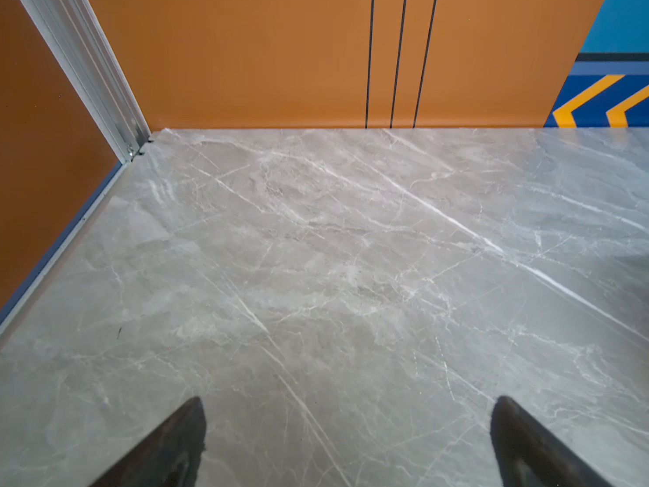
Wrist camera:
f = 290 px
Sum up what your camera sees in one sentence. A bare grey marble-patterned surface stretches out in front of my two dark gripper fingers, with orange panels behind it and to the left.
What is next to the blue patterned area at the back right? The orange back panel is next to it, on its left.
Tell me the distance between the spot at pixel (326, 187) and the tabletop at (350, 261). Around 105 millimetres
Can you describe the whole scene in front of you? I see an empty grey surface with white marble-like veins, bordered by orange panels at the back and on the left. A silvery metal strip stands in the corner where the panels meet, and a blue area with yellow-orange chevrons is at the top right. The dark, blurry tips of my gripper show at the bottom.
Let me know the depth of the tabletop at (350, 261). Around 264 millimetres
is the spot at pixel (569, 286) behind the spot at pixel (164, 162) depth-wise Nope
